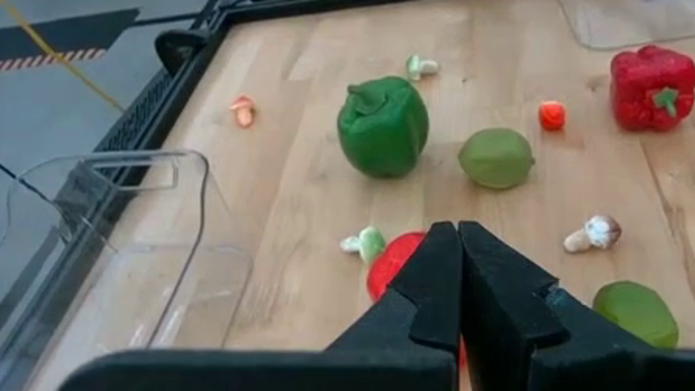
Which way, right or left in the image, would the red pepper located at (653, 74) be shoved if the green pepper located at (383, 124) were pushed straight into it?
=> Right
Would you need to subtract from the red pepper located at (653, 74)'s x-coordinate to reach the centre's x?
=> Yes
